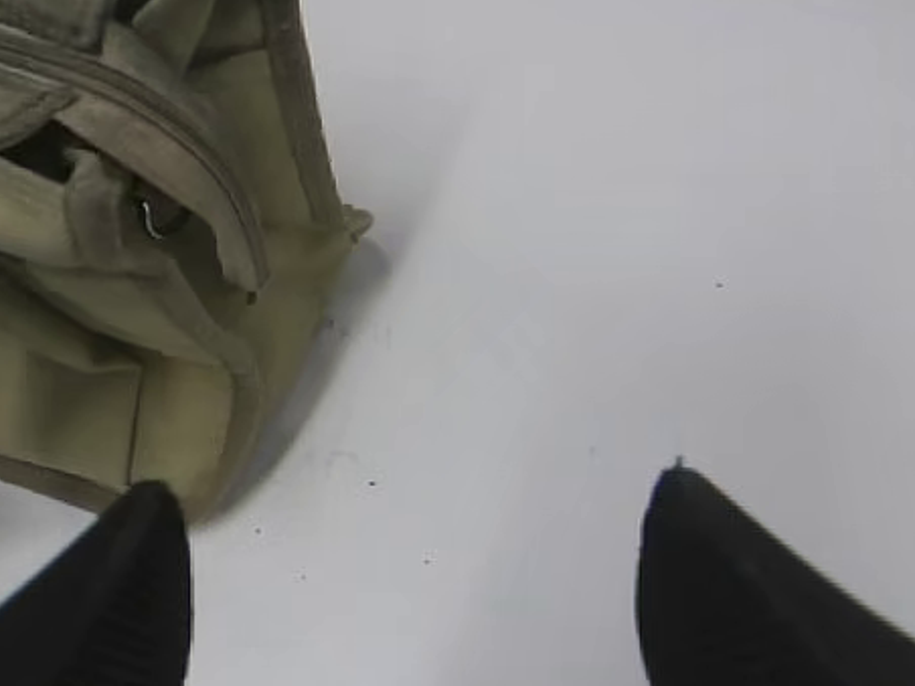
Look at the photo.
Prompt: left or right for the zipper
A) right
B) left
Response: B

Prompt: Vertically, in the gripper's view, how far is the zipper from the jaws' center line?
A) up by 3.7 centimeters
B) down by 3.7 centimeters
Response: A

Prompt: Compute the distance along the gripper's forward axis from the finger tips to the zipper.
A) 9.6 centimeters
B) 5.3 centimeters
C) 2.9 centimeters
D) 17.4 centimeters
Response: D

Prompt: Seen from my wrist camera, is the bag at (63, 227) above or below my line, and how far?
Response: up by 0.5 centimeters

